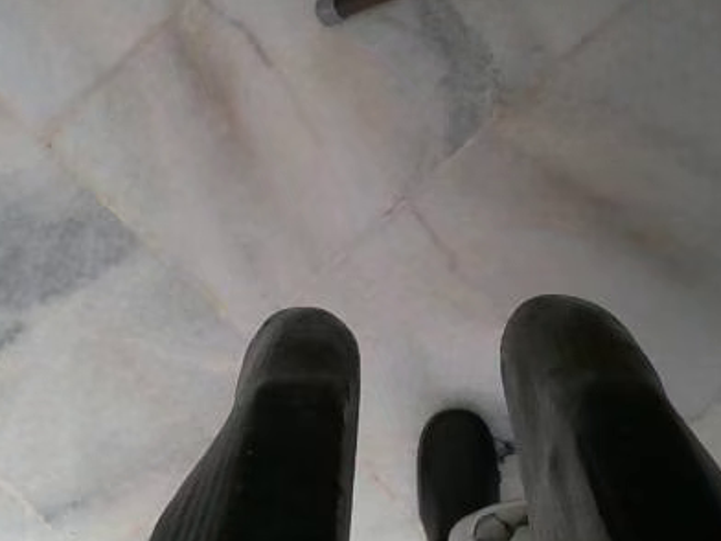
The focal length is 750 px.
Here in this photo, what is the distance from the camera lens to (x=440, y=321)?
669mm

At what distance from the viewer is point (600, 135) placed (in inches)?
26.57

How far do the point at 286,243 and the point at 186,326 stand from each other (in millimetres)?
117

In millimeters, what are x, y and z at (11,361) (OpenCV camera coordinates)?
(-320, 84, 695)

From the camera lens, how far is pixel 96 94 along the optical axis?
710 millimetres

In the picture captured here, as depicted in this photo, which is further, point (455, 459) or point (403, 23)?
point (403, 23)

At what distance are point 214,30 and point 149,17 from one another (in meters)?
0.062

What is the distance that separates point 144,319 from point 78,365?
74 mm

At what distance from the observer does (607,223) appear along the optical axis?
66.8 centimetres

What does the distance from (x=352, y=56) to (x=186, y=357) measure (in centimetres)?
31.2

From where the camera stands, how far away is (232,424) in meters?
0.083

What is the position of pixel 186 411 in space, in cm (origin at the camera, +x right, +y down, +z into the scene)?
(-15.7, 12.7, 67.7)

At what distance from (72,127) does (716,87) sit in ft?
1.922

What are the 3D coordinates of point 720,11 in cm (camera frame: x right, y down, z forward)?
(32.0, -23.0, 67.1)

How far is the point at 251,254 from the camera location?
0.685 m

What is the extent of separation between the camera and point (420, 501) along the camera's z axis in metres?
0.633

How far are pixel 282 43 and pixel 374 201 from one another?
16.9cm

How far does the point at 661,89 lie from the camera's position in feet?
2.212

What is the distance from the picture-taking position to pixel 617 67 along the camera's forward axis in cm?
67.9
